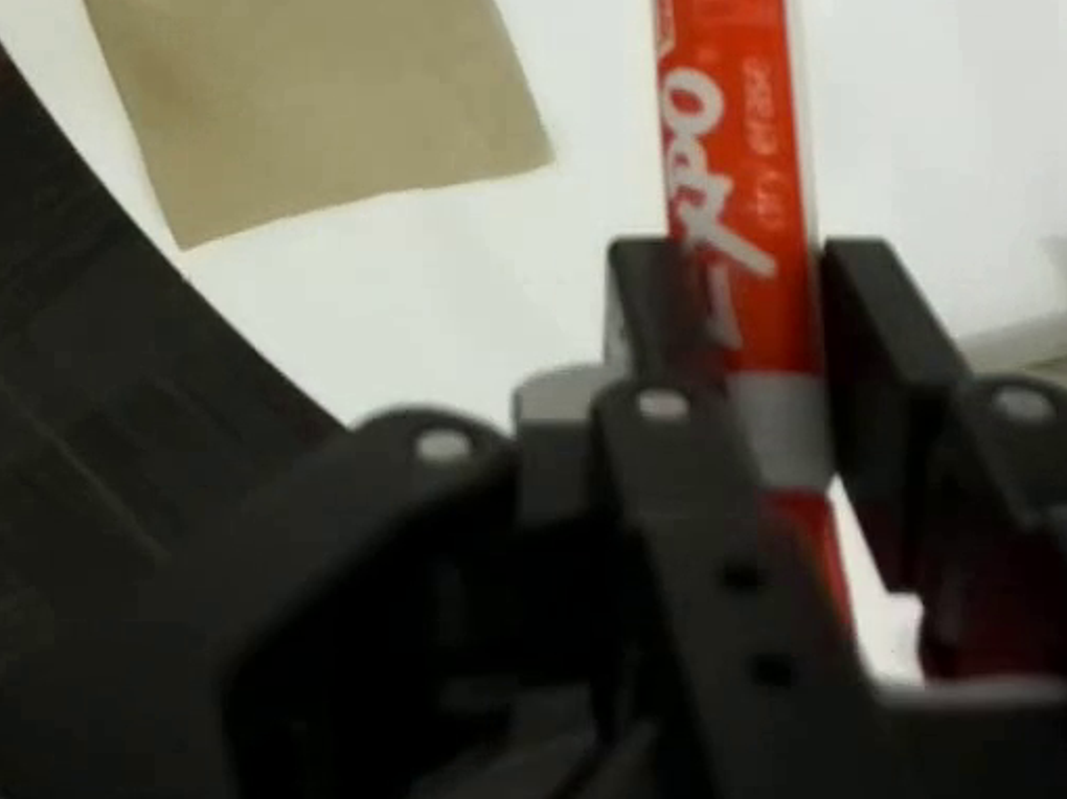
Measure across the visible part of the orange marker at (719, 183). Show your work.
Real size ≈ 1.5 cm
Edge pixels: (664, 189), (806, 176)
Apparent size = sqrt((806 - 664)^2 + (189 - 176)^2) = 143 px
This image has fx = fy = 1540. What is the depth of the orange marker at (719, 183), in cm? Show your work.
Distance from the camera = focal length * real size / apparent size = 1540 * 1.5 / 143 = 16.2 cm
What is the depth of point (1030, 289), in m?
0.318
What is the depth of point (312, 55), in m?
0.351
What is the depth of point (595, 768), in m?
0.092
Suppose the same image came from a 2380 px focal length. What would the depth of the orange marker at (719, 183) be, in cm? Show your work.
Distance from the camera = focal length * real size / apparent size = 2380 * 1.5 / 143 = 25.0 cm
